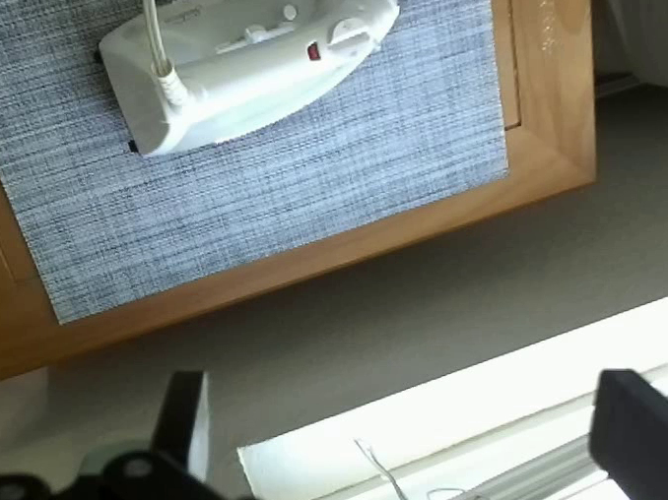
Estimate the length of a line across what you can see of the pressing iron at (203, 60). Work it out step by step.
Actual span ≈ 17.7 cm
Opposite edges: (101, 45), (341, 81)
Span in the image = sqrt((341 - 101)^2 + (81 - 45)^2) = 243 px
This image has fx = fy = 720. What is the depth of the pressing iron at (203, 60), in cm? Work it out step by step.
Depth = focal length * actual span / span in the image = 720 * 17.7 / 243 = 52.4 cm
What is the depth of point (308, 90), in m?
0.525
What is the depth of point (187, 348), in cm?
72.6
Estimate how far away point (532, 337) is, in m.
0.630
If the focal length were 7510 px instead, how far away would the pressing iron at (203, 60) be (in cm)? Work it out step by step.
Depth = focal length * actual span / span in the image = 7510 * 17.7 / 243 = 547.0 cm
